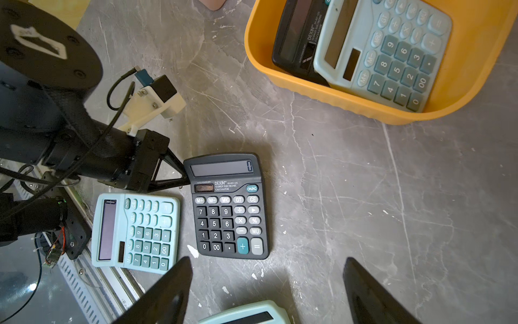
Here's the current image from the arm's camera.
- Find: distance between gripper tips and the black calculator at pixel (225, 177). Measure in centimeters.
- 18.1 centimeters
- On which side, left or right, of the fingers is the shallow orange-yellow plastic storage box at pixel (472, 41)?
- Right
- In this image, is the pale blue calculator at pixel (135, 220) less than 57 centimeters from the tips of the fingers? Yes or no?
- Yes
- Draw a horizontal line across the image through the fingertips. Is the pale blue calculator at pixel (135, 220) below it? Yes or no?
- No
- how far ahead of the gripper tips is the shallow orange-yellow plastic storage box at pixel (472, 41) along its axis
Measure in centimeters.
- 15.7 centimeters
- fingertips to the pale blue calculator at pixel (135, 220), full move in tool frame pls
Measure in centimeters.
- Left 22.7 centimeters, then down 13.9 centimeters, then forward 17.8 centimeters
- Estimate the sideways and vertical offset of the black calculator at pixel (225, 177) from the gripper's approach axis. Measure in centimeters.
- Left 5.8 centimeters, then down 4.8 centimeters
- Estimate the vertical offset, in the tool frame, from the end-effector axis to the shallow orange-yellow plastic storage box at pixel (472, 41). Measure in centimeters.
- Up 10.9 centimeters
